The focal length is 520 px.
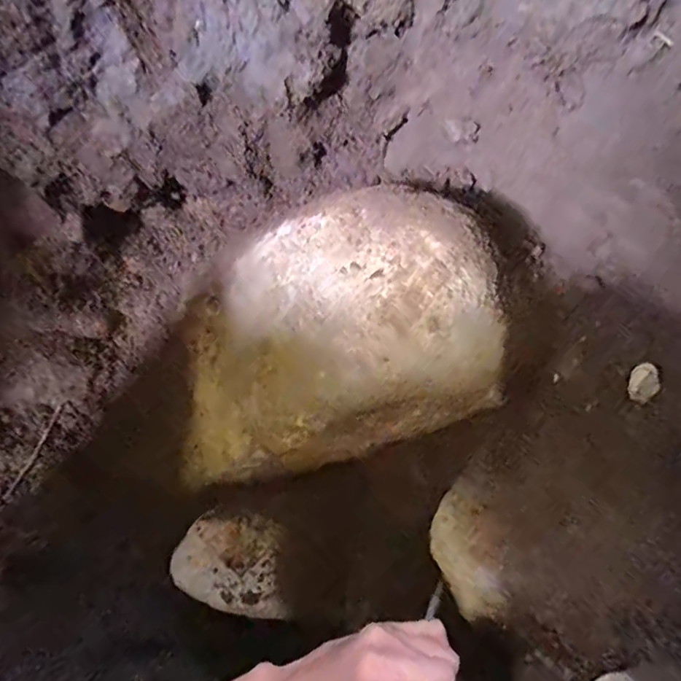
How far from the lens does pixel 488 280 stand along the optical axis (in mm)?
387

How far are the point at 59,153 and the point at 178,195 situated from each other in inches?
4.75

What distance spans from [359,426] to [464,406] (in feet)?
0.28

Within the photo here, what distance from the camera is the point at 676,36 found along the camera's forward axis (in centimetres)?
35.8

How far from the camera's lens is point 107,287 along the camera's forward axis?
0.53 meters

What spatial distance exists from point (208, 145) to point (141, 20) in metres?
0.10

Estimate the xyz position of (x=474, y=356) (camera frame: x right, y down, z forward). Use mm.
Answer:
(97, 11, 373)

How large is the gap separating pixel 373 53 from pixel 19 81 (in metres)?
0.27

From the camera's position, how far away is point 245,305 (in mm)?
459

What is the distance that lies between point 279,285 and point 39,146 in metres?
0.23

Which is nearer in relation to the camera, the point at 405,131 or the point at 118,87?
the point at 118,87

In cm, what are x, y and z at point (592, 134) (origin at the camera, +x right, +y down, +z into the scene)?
(19.7, -16.1, 40.2)

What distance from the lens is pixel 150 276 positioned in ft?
1.81

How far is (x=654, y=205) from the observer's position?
396 millimetres

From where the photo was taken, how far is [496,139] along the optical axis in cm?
44.2

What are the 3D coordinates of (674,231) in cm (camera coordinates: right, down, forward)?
(25.2, -8.2, 38.9)

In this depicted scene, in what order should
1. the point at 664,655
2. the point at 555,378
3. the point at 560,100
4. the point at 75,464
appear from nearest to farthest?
the point at 664,655
the point at 560,100
the point at 555,378
the point at 75,464

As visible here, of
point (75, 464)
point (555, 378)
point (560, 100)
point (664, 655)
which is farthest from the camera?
point (75, 464)

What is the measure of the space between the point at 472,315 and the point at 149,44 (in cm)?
31.8

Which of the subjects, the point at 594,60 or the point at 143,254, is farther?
the point at 143,254

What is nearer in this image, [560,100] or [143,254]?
[560,100]

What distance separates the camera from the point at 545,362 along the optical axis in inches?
17.56

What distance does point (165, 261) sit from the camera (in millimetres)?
553
